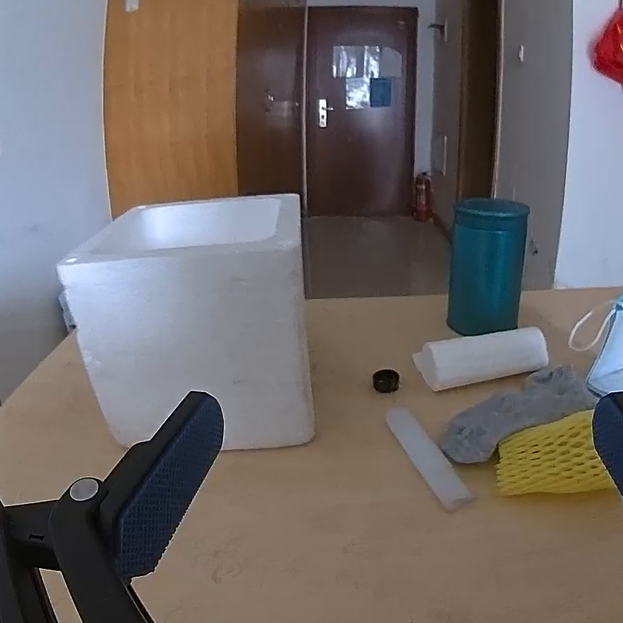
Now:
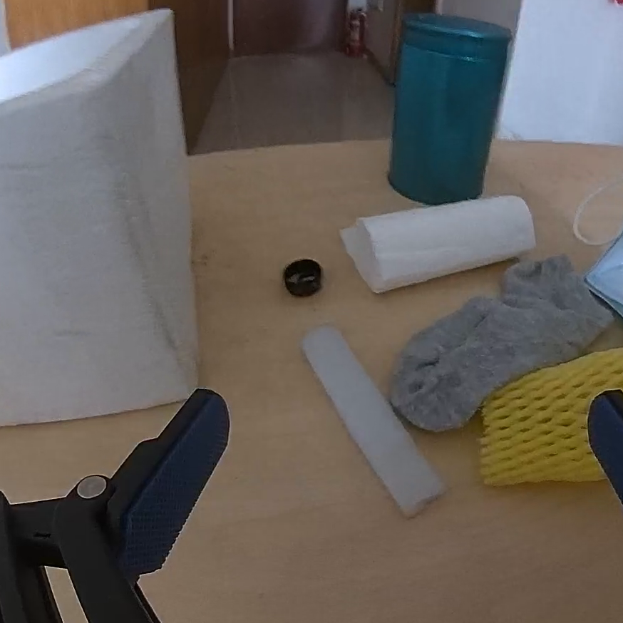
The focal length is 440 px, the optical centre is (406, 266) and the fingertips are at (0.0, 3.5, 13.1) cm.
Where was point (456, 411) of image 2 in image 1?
[481, 450]
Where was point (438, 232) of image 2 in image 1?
[479, 351]
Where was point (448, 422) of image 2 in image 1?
[476, 457]
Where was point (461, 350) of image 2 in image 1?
[486, 417]
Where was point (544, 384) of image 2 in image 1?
[537, 432]
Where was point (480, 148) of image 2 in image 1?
[512, 296]
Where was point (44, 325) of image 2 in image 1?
[226, 375]
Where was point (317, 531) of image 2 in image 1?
[388, 514]
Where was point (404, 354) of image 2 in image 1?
[451, 423]
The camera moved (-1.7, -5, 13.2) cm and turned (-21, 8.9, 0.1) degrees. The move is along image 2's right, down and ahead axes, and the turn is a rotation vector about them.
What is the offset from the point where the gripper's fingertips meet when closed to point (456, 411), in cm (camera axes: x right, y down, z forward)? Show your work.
In image 1: (481, 450)
Lens distortion: too large to triangulate
Depth by eye ≈ 19.3 cm
Right of the camera ≈ 2.3 cm
Down from the camera ≈ 6.6 cm
Offset = (right, down, depth) - fingertips = (2.3, 6.6, 19.3) - (0.0, 3.5, 13.1) = (2.3, 3.1, 6.2) cm
Between the fingers? no
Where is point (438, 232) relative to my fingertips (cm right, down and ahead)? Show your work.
In image 1: (479, 351)
Lens distortion: small
With the camera's turn undone = (479, 351) rotated by (21, -8.9, -0.1) degrees = (409, 187)
Disparity in y = 187 - 232 = -45 px
Pixels from centre = 187 - 266 = -79 px
Depth = (focal length * move down - pixels from centre * move ahead) / disparity = (440 * (-5) - (-79) * 13.2) / (-45) = (-2200 - (-1042.8)) / (-45) = -1157.2 / (-45) = 25.7 cm
Right of the camera = (x - centre x) * depth / focal length = (438 - 406) * 25.7 / 440 = 1.9 cm
Down from the camera = (y - centre y) * depth / focal length = (232 - 266) * 25.7 / 440 = -2.0 cm
Offset = (right, down, depth) - fingertips = (1.9, -2.0, 25.7) - (0.0, 3.5, 13.1) = (1.9, -5.5, 12.6) cm
Between the fingers? no
